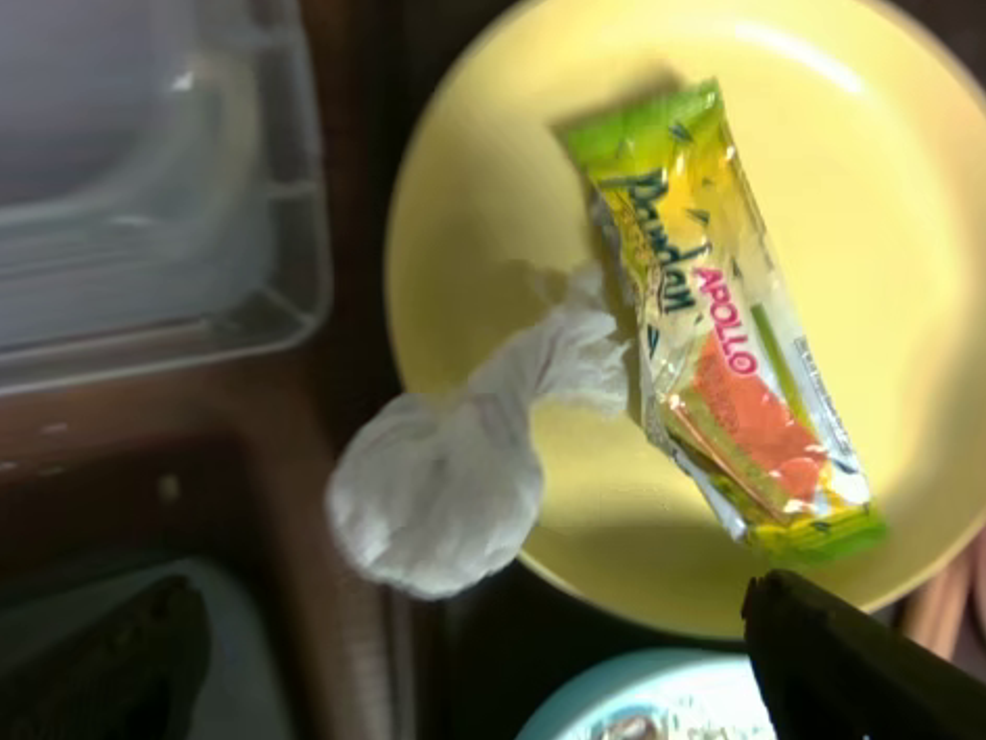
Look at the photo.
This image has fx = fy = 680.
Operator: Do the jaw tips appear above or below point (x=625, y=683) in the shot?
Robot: Above
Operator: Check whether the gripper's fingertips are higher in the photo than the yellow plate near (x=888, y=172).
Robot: No
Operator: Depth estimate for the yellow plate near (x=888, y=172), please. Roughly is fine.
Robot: 8 in
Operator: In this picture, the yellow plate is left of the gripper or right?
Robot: Right
